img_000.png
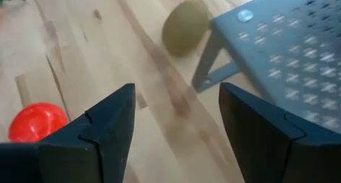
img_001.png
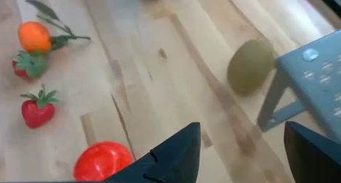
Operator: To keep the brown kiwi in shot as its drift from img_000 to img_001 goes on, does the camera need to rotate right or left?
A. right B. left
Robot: A.
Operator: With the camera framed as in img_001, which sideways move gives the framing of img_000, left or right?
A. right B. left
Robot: A.
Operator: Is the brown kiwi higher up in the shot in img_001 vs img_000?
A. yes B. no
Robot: B.
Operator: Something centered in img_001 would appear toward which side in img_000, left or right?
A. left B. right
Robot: A.
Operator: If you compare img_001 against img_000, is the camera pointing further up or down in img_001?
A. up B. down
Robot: A.
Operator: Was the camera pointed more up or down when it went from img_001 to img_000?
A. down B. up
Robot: A.
